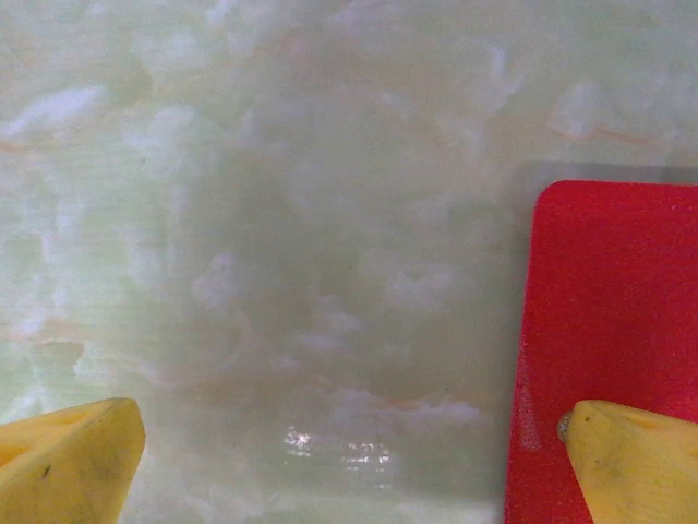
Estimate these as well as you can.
### If you measured from the camera, would the marbled pale-green table at (273,218) or pixel (104,440) be closer? Return JSON.
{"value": "pixel (104,440)"}

### Checking: how far is the card holder at (616,317) from my camera right now? In cm, please. Return JSON.
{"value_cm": 9.4}

### So how far away from us is pixel (393,191) in this picture? In cm, please. Return JSON.
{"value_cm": 10.1}

